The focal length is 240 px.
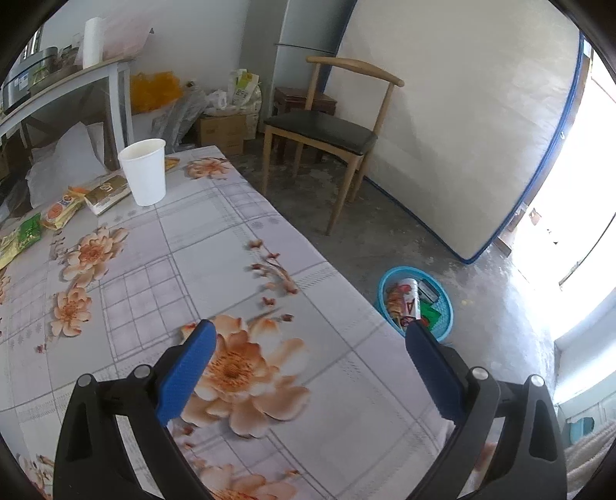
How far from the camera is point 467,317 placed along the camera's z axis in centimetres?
85.5

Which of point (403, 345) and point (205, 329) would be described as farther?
point (403, 345)

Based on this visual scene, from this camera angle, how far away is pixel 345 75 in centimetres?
121.6

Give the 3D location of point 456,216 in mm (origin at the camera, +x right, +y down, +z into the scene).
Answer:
(764, -213, 1040)

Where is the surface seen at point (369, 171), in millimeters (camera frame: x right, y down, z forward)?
(375, -539, 1372)

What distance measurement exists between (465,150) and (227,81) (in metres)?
1.873

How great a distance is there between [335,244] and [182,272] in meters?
0.796

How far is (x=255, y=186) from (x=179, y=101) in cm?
69.8

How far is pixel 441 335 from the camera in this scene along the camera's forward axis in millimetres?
559

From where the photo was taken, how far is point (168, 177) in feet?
1.099

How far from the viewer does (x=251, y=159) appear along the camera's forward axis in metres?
1.334

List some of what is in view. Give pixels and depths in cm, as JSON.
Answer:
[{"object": "grey concrete floor", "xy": [385, 239], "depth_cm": 106.9}, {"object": "wooden chair", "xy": [331, 131], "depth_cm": 79.9}, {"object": "counter", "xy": [238, 239], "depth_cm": 27.1}, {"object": "white paper cup", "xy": [144, 171], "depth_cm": 24.3}]

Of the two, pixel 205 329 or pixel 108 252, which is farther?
pixel 108 252

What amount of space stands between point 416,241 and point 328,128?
2.284 feet

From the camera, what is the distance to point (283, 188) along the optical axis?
118.0 cm

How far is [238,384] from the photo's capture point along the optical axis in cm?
16.7

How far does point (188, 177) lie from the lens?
0.341 metres

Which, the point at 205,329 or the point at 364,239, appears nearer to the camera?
the point at 205,329
